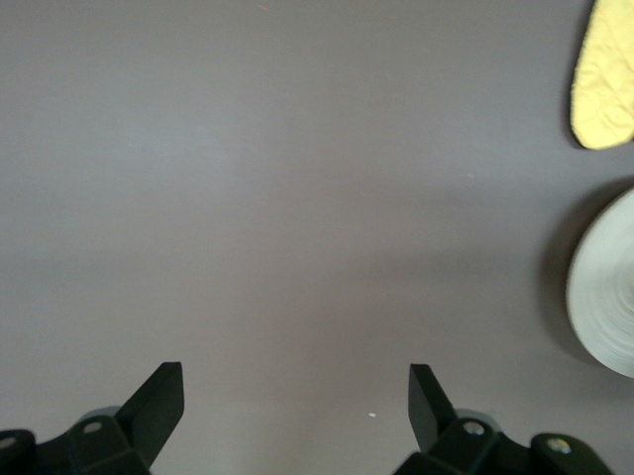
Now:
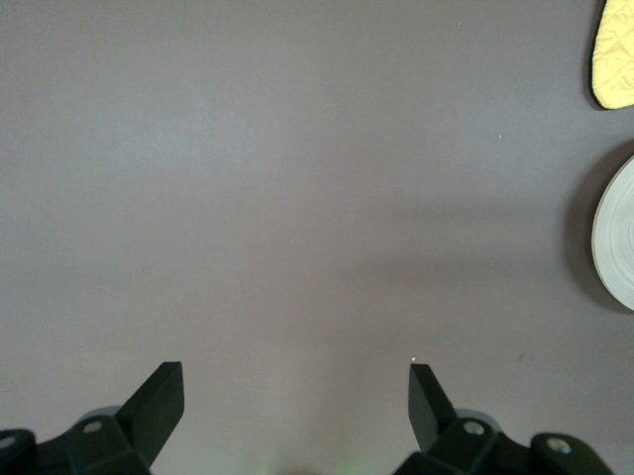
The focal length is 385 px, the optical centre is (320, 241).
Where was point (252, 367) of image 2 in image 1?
[191, 418]
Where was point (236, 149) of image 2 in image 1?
[172, 180]
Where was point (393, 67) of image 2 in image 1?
[351, 94]
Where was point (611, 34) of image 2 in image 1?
[593, 66]
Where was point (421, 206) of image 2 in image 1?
[380, 248]
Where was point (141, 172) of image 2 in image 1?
[64, 202]
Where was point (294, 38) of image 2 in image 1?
[239, 56]
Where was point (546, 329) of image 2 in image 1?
[515, 383]
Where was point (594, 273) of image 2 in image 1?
[569, 325]
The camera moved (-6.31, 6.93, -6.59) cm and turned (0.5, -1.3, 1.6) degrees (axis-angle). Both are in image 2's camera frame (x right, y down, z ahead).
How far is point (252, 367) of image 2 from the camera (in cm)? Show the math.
Match in image 1: (191, 418)
Lens distortion: small
Corrected for the turn = (191, 418) rotated by (-0.5, 1.3, -1.6) degrees = (205, 424)
Disparity in y = 424 − 367 = 57 px
Pixels from centre = 424 − 241 = 183 px
Depth = (focal length × move down − pixels from centre × move ahead) ÷ disparity = (385 × 6.93 − 183 × (-6.59)) ÷ 57 = (2668.05 − (-1205.97)) ÷ 57 = 3874.02 ÷ 57 = 68.0 cm
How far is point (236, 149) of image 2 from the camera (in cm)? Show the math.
Match in image 1: (172, 180)
Lens distortion: small
Corrected for the turn = (172, 180) rotated by (-0.5, 1.3, -1.6) degrees = (181, 188)
Disparity in x = 181 − 236 = -55 px
Pixels from centre = 181 − 320 = -139 px
Depth = (focal length × move right − pixels from centre × move ahead) ÷ disparity = (385 × (-6.31) − (-139) × (-6.59)) ÷ (-55) = (-2429.35 − 916.01) ÷ (-55) = -3345.36 ÷ (-55) = 60.8 cm
